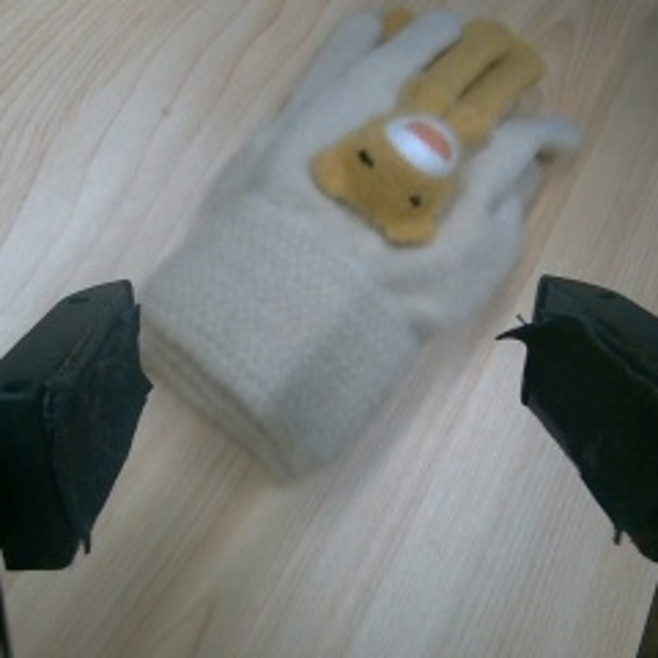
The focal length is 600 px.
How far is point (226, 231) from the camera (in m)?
0.176
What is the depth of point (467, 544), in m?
0.187
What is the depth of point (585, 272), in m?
0.233
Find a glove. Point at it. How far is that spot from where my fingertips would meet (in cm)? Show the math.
Where the fingertips would meet: at (347, 363), depth ≈ 11.2 cm
Glove: at (294, 308), depth ≈ 16.8 cm
Forward = object depth − fingertip depth = 16.8 − 11.2 = 5.6 cm
Right of the fingertips ≈ -1.0 cm
Down from the fingertips ≈ -1.2 cm
Total distance = √(forward² + right² + down²) = √(5.6² + (-1.0)² + (-1.2)²) = 5.8 cm
